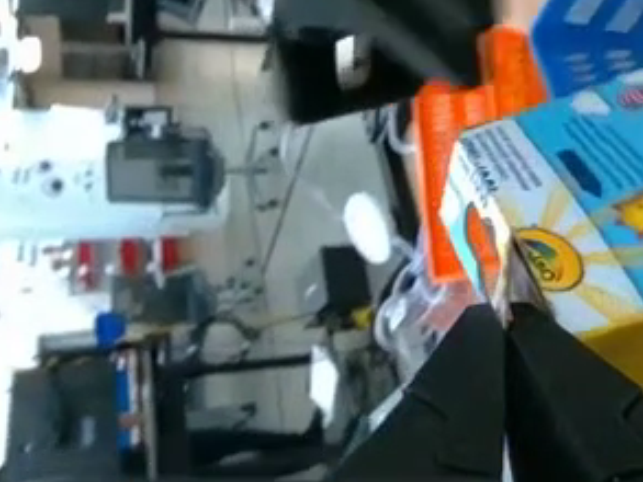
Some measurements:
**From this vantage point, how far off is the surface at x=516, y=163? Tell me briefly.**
The distance from the camera to the surface at x=516, y=163 is 12.0 centimeters.

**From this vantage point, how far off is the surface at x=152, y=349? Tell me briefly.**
The distance from the camera to the surface at x=152, y=349 is 350.5 centimeters.

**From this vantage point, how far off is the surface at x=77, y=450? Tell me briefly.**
The distance from the camera to the surface at x=77, y=450 is 322.0 centimeters.

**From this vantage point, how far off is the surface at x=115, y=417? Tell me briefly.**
The distance from the camera to the surface at x=115, y=417 is 331.8 centimeters.

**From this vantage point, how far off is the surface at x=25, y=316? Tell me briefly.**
The distance from the camera to the surface at x=25, y=316 is 490.6 centimeters.

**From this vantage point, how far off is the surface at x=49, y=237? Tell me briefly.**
The distance from the camera to the surface at x=49, y=237 is 521.0 centimeters.

